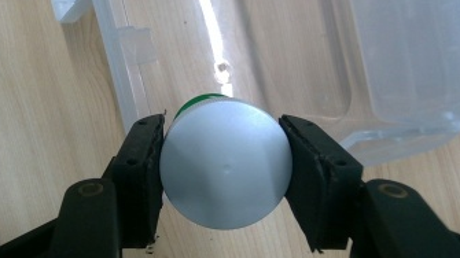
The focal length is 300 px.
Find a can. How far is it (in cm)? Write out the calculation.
Location: (224, 165)
Edges: (201, 225), (249, 104)
Span in pixels = sqrt((249 - 201)^2 + (225 - 104)^2) = 130 px
Real span: about 4.0 cm
Depth = focal length * real span / span in pixels = 300 * 4.0 / 130 = 9.2 cm
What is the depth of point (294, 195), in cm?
9.0
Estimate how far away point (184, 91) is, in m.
0.250
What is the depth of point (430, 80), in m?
0.267
